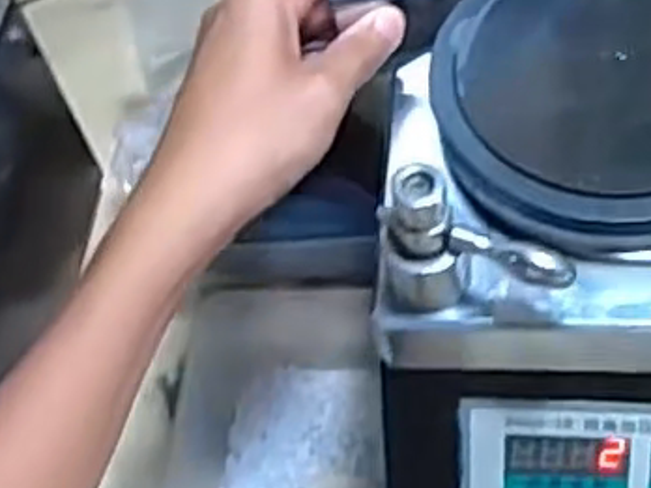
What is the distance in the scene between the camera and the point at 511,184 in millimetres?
422

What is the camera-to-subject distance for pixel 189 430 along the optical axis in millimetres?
650

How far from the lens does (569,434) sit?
1.510 ft

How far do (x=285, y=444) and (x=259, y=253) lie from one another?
0.383 feet

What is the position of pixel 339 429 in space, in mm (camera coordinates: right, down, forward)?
(10, 107, 652)

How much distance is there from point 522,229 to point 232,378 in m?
0.291

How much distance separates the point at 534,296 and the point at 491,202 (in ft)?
0.135

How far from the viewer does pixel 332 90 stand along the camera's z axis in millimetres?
427

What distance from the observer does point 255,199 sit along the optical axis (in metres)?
0.410

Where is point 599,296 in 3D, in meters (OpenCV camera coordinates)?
(0.107, 0.020, 0.419)

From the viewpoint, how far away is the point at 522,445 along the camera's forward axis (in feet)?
1.542

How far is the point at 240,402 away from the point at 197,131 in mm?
284

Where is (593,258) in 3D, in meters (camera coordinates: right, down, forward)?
(0.106, 0.006, 0.423)

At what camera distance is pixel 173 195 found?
0.401 meters

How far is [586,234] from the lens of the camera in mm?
419

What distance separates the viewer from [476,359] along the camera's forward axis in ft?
1.503
